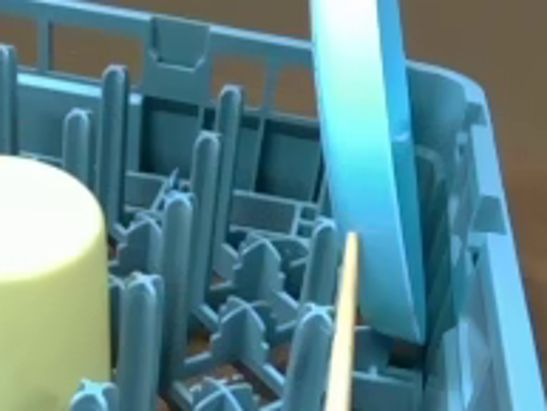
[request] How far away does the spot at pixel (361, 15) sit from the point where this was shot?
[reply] 0.283 m
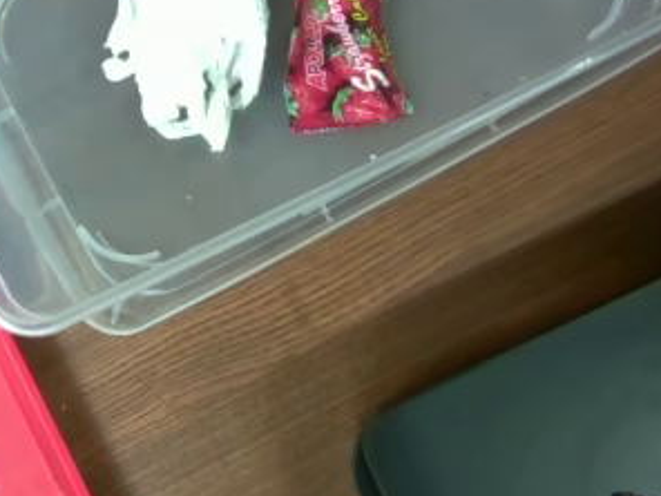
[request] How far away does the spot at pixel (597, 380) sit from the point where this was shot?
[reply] 0.332 m
